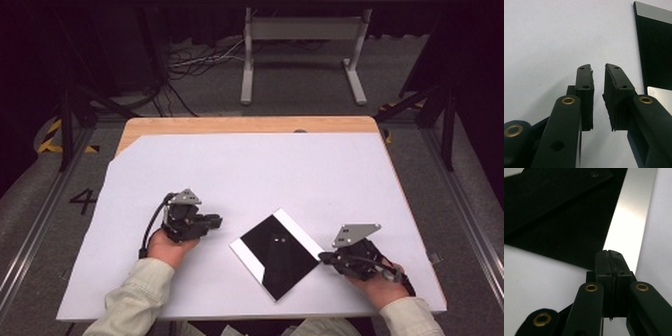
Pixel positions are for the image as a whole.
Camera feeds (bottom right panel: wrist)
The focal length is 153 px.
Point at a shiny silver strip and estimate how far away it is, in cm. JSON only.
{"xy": [630, 217], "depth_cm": 13.9}
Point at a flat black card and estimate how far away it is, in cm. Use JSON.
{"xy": [551, 213], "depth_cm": 11.6}
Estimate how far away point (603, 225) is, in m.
0.121
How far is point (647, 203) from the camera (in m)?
0.144
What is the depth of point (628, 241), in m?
0.130
